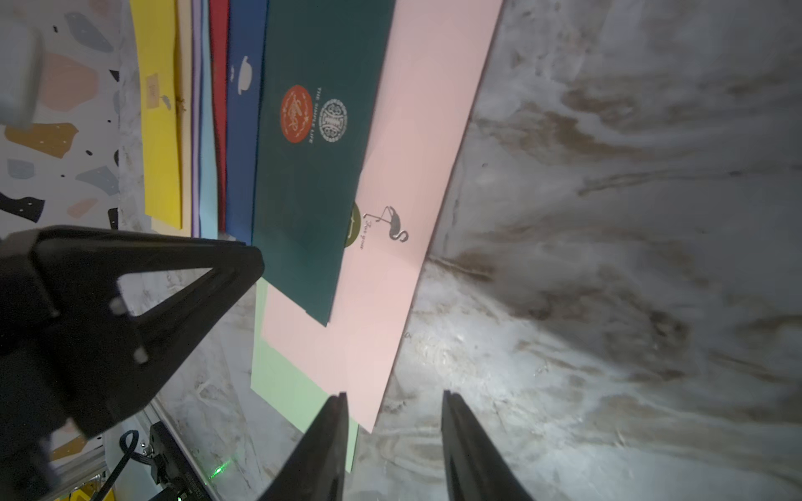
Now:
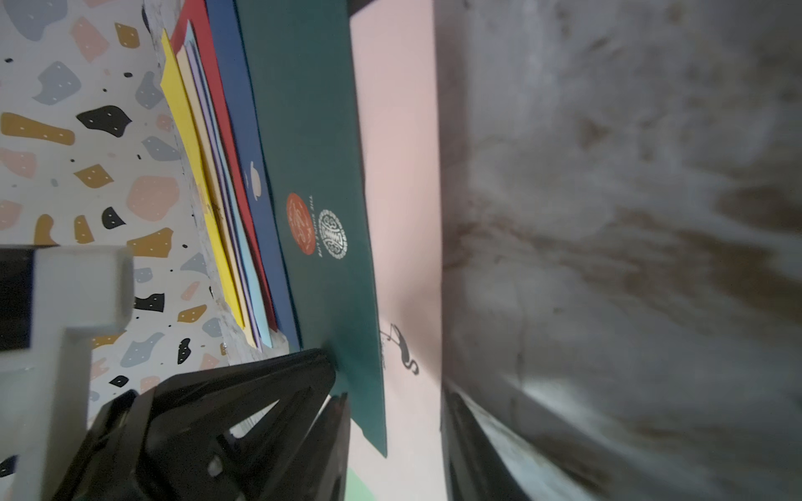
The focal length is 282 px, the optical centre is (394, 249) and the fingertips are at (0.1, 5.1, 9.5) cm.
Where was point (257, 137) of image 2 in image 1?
[262, 32]
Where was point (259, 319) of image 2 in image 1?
[206, 218]
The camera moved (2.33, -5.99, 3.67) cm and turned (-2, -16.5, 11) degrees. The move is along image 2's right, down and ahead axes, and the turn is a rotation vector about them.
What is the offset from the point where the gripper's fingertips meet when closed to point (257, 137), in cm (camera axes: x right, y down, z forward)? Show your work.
In image 1: (262, 32)
Lens distortion: small, but non-square pixels can throw off triangulation
Depth ≈ 15.6 cm
Right of the camera ≈ -7.6 cm
Down from the camera ≈ -5.8 cm
Offset = (right, down, depth) - fingertips = (-7.6, -5.8, 15.6) - (0.1, 5.1, 9.5) = (-7.7, -10.9, 6.1) cm
Between the fingers? no
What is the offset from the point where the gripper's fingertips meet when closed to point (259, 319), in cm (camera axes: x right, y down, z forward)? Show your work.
In image 1: (206, 218)
Lens distortion: small, but non-square pixels can throw off triangulation
Depth ≈ 22.0 cm
Right of the camera ≈ -10.6 cm
Down from the camera ≈ 5.1 cm
Offset = (right, down, depth) - fingertips = (-10.6, 5.1, 22.0) - (0.1, 5.1, 9.5) = (-10.7, 0.0, 12.5) cm
Between the fingers? no
